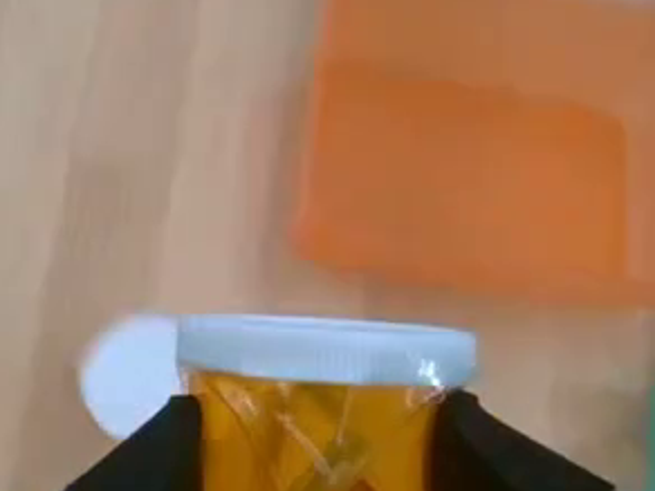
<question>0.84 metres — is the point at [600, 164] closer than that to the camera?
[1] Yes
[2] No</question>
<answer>1</answer>
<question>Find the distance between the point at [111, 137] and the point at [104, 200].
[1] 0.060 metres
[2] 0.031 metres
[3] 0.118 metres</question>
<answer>2</answer>
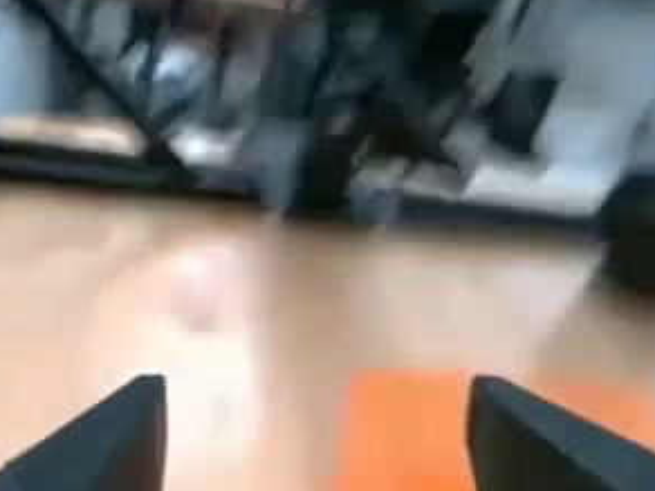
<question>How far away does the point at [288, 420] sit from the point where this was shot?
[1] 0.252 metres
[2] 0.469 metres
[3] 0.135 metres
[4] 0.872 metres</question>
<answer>2</answer>
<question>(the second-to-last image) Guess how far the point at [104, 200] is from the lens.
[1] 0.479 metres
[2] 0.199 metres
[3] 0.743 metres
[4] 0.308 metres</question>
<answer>4</answer>
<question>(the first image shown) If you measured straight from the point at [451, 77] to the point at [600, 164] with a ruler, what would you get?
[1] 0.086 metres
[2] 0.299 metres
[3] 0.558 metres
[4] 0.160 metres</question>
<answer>1</answer>
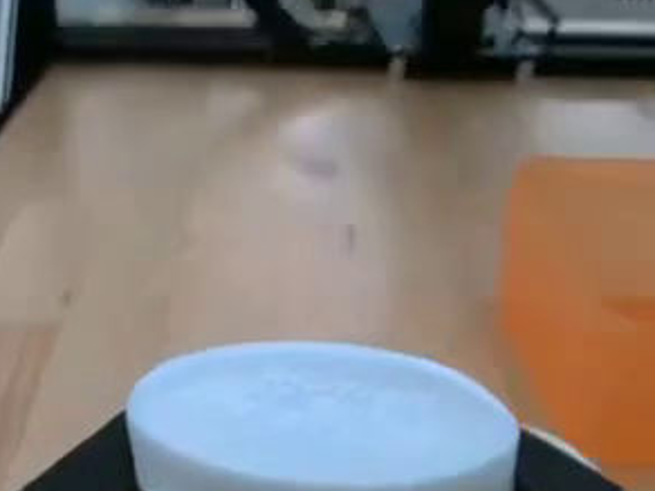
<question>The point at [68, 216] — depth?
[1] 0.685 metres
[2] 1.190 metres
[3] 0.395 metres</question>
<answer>3</answer>
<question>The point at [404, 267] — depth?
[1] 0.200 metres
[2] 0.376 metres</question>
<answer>2</answer>
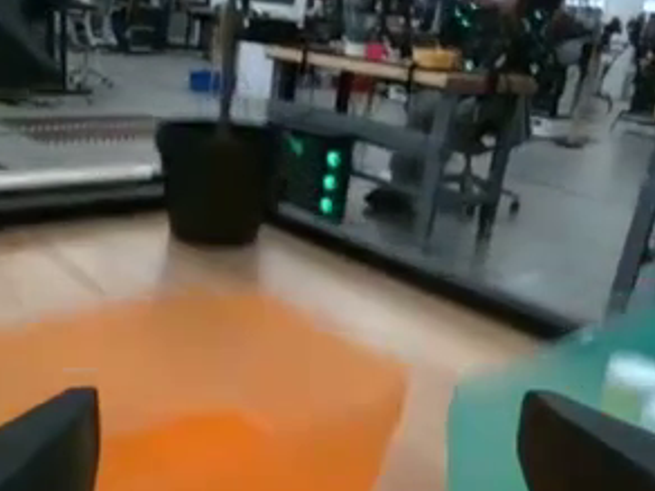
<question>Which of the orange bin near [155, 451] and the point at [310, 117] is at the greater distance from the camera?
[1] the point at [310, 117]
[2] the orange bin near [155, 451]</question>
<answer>1</answer>
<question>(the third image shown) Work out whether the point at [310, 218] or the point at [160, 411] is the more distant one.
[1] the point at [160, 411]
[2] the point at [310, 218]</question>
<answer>2</answer>
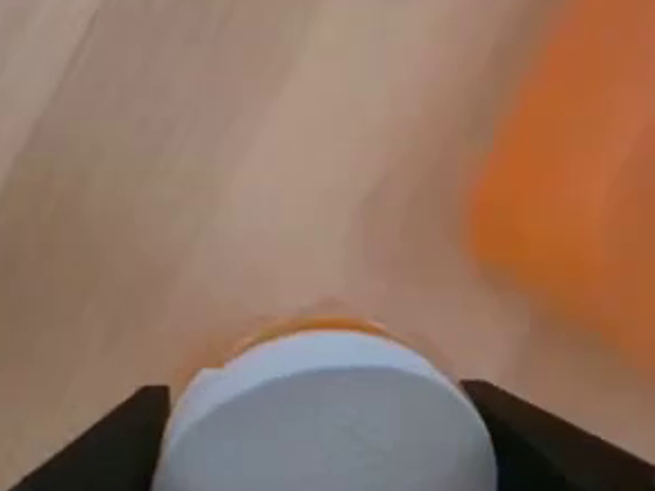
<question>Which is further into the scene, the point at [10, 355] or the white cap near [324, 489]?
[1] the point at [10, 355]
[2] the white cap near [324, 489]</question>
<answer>1</answer>
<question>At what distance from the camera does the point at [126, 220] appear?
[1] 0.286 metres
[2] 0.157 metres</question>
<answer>2</answer>
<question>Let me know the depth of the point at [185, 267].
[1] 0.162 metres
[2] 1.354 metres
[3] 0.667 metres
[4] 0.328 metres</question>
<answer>1</answer>
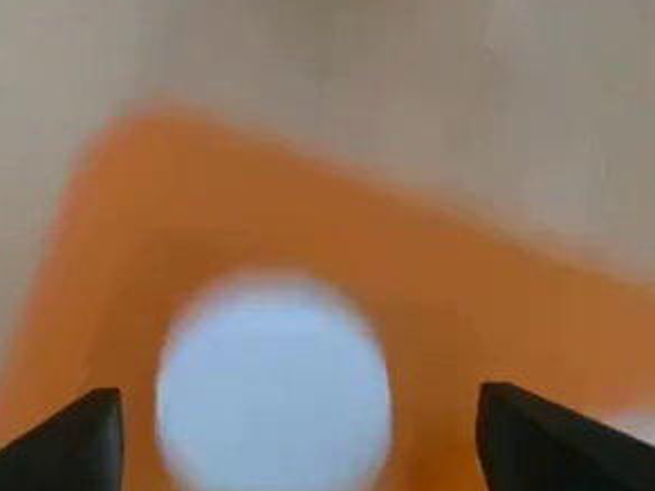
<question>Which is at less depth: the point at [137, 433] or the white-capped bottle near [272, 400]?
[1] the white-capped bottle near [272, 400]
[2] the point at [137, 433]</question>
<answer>1</answer>
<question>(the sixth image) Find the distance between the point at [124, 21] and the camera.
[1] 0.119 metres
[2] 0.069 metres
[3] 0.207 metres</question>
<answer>3</answer>
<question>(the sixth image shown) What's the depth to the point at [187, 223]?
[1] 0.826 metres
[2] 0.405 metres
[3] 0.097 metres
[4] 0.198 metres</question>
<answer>4</answer>
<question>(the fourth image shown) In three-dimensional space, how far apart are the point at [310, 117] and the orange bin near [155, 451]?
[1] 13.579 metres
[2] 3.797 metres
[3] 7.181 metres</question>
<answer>2</answer>
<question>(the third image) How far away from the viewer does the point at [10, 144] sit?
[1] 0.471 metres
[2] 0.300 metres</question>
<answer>1</answer>
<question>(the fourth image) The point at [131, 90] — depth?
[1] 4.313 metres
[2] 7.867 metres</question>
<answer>1</answer>
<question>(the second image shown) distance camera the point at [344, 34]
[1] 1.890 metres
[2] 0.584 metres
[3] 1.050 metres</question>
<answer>2</answer>
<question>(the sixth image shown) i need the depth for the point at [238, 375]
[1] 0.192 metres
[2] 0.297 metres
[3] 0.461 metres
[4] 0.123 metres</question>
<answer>4</answer>
